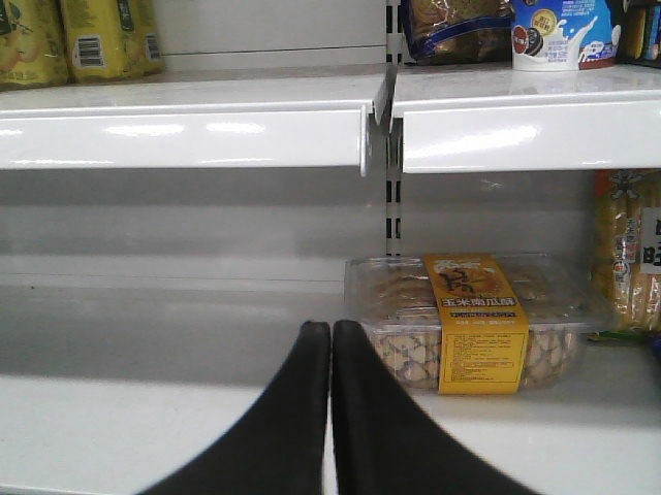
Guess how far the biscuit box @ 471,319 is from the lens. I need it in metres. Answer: About 0.441 m
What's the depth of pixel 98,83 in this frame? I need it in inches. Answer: About 19.4 in
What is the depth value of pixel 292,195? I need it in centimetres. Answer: About 65.2 cm
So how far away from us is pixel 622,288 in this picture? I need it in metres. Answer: About 0.541 m
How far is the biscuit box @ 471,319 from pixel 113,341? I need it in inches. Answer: About 16.5 in
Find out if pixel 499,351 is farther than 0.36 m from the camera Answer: Yes
